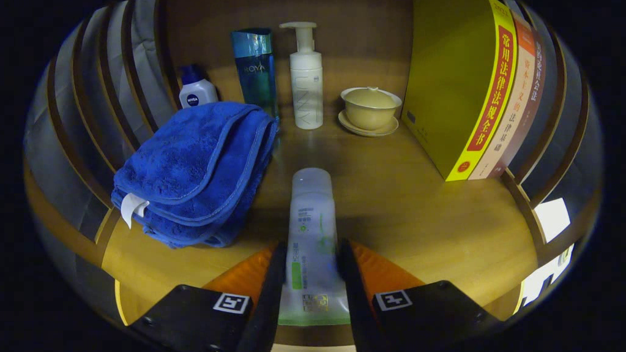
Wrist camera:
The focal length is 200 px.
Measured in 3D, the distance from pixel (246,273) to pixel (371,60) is 32.1 cm.
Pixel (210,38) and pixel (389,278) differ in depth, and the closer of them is pixel (389,278).
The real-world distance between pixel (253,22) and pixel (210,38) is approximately 7.1 cm.
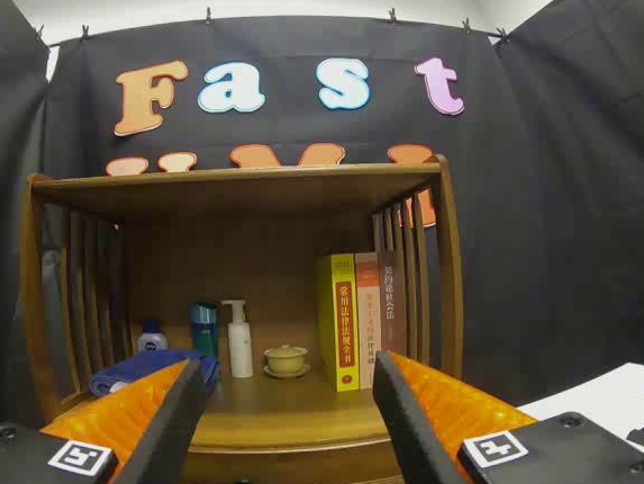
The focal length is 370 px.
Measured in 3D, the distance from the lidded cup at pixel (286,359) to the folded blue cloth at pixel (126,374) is 30.1 cm.
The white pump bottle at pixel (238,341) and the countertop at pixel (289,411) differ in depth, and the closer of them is the countertop.
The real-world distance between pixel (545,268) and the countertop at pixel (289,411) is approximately 118.7 cm.
